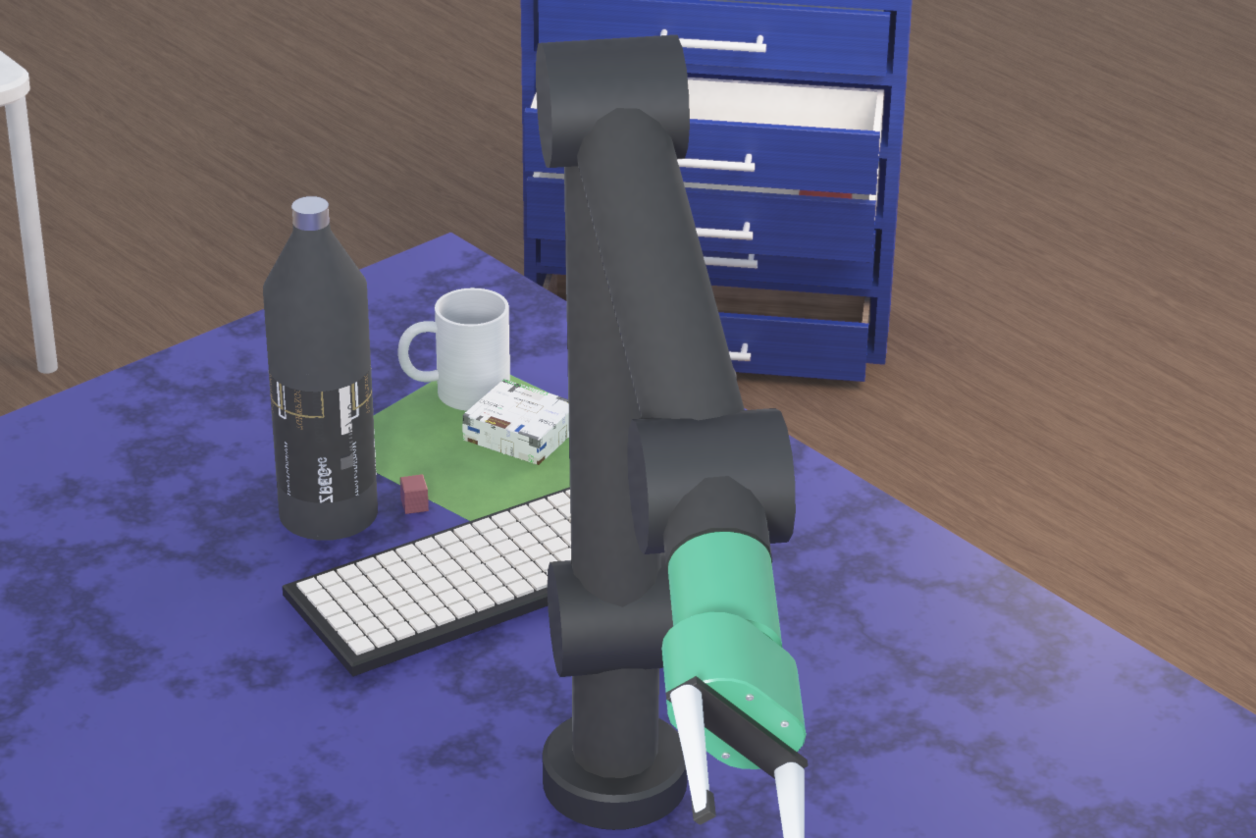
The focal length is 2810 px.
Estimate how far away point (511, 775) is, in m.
2.209
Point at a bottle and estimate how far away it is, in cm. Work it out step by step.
Location: (320, 382)
Edge pixels: (269, 371), (370, 364)
Apparent span = sqrt((370 - 269)^2 + (371 - 364)^2) = 101 px
True span: about 8.6 cm
Depth = focal length * true span / apparent span = 2810 * 8.6 / 101 = 239.3 cm
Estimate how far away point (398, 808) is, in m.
2.176
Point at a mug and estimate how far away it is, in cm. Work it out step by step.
Location: (464, 345)
Edge pixels: (430, 381), (508, 308)
Apparent span = sqrt((508 - 430)^2 + (381 - 308)^2) = 107 px
True span: about 10.1 cm
Depth = focal length * true span / apparent span = 2810 * 10.1 / 107 = 265.2 cm
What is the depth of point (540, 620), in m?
2.377
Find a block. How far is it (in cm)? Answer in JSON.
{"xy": [414, 494], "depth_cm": 249.4}
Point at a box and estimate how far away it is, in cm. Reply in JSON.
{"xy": [518, 422], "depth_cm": 257.8}
